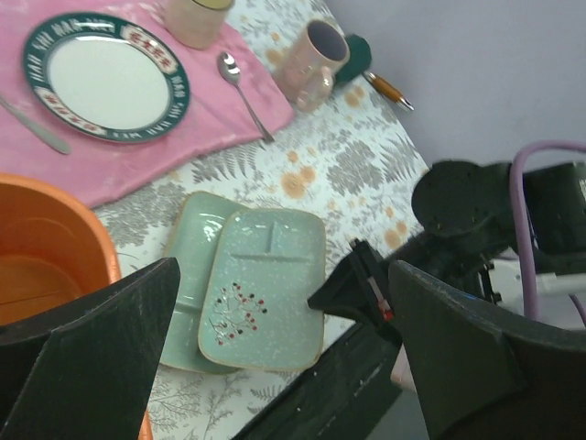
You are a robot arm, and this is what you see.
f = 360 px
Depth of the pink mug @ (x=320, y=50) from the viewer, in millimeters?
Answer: 586 millimeters
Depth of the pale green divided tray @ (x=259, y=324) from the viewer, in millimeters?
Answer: 395 millimeters
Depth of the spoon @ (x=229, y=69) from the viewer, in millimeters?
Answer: 581 millimeters
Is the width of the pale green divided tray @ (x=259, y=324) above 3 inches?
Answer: yes
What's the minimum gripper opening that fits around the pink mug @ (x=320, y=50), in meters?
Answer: 0.087 meters
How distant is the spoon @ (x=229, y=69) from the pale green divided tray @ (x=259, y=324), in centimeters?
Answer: 41.1 centimeters
